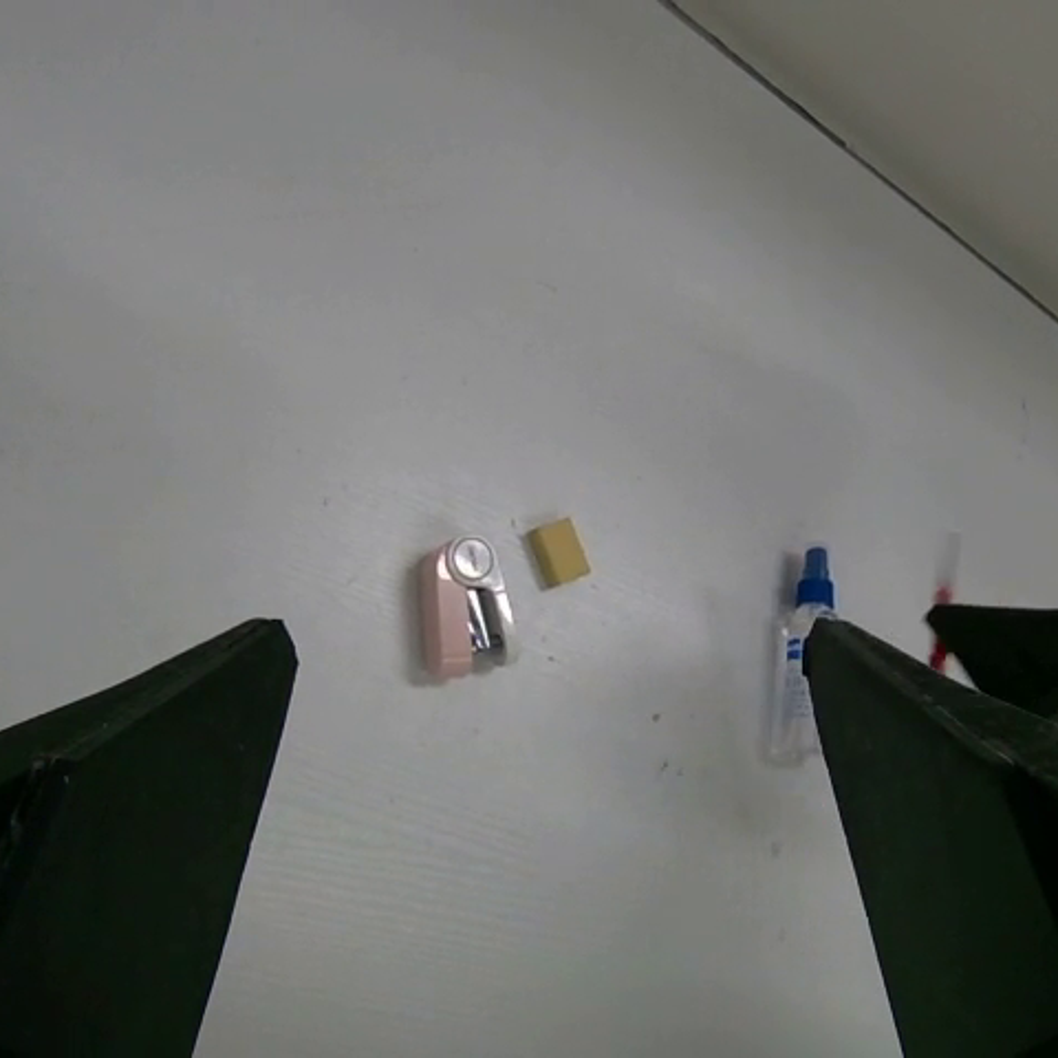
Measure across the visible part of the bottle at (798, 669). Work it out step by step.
True span ≈ 13.1 cm
Edge pixels: (789, 765), (811, 550)
Span in pixels = √((811 - 789)² + (765 - 550)²) = 216 px
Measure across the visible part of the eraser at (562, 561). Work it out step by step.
True span ≈ 3.1 cm
Edge pixels: (548, 526), (570, 581)
Span in pixels = √((570 - 548)² + (581 - 526)²) = 59 px
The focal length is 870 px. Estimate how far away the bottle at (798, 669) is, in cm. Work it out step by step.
Distance = focal length · true span / span in pixels = 870 · 13.1 / 216 = 52.8 cm
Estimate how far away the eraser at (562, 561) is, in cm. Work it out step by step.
Distance = focal length · true span / span in pixels = 870 · 3.1 / 59 = 45.7 cm
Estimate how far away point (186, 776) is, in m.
0.11
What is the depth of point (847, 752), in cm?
13.1
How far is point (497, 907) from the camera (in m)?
0.40
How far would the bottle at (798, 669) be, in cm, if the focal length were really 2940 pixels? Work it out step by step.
Distance = focal length · true span / span in pixels = 2940 · 13.1 / 216 = 178.3 cm
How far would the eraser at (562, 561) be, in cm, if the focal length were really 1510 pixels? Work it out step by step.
Distance = focal length · true span / span in pixels = 1510 · 3.1 / 59 = 79.3 cm
